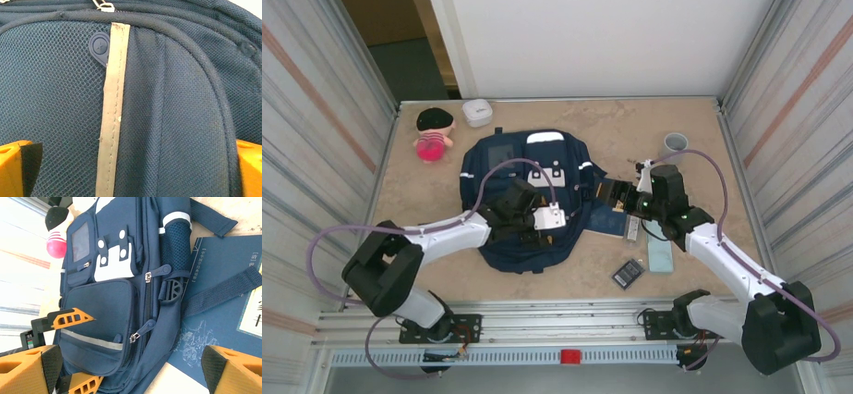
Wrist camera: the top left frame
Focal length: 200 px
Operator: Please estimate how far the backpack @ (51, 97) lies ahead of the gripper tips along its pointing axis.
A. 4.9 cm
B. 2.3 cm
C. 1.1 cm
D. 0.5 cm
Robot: B
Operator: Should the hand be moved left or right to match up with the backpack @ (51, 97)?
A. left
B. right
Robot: A
